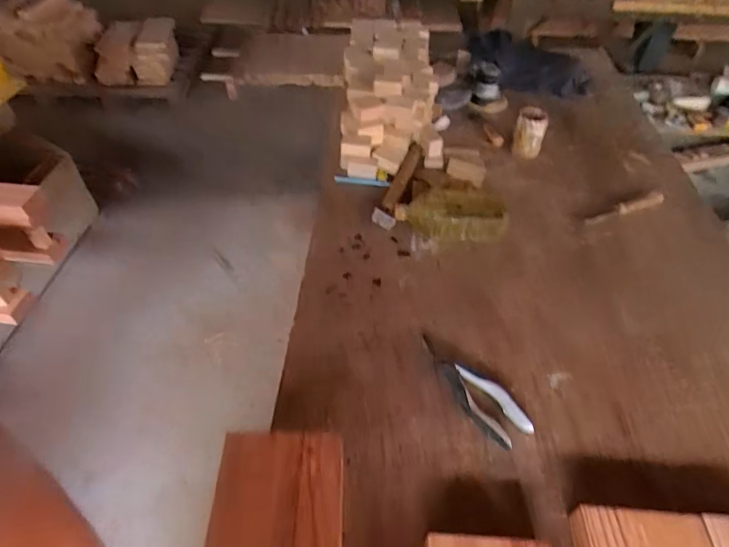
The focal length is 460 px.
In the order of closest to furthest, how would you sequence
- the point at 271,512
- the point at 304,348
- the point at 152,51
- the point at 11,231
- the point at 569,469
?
the point at 271,512
the point at 569,469
the point at 304,348
the point at 11,231
the point at 152,51

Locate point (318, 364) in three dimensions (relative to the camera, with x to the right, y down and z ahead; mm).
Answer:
(-68, 135, 679)

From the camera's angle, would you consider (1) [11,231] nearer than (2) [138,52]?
Yes

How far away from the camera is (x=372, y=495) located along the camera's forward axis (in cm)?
57.9

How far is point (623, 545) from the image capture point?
1.634 feet

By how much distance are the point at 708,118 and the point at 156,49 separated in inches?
107.66

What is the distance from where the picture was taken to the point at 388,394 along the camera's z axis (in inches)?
25.89

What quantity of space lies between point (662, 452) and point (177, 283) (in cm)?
171.2

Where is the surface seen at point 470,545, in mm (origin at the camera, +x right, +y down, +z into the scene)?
(115, 294, 496)

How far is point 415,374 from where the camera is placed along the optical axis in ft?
2.234

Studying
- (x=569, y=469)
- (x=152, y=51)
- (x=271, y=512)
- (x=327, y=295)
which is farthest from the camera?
(x=152, y=51)

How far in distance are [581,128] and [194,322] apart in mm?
1429

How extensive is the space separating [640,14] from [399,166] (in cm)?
142.8

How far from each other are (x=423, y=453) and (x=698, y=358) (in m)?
0.457

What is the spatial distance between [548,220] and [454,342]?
36.8 cm

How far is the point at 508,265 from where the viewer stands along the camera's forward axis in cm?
85.6

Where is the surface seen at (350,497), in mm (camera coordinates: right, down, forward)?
(-18, 282, 577)

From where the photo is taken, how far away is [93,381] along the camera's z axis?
4.852ft

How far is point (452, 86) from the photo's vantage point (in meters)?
1.288

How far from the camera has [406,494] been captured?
58.1 cm

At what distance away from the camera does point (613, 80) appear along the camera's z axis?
4.010 feet

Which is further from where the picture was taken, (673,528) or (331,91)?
(331,91)
